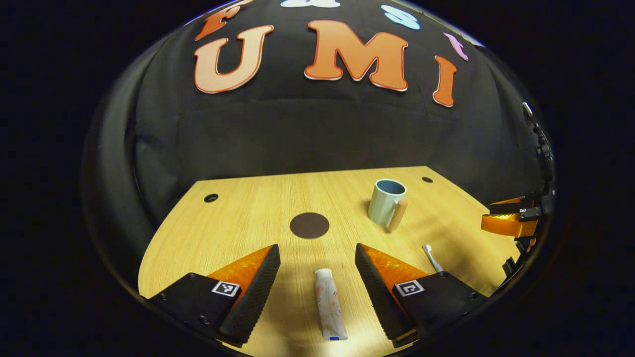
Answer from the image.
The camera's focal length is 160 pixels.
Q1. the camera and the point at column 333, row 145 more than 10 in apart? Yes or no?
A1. yes

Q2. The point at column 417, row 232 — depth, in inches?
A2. roughly 12.5 in

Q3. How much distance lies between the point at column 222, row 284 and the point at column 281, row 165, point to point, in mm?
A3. roughly 559 mm

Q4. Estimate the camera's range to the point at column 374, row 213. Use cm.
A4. roughly 35.6 cm

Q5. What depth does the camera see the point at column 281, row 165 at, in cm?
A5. roughly 59.6 cm

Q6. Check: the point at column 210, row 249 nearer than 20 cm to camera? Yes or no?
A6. no

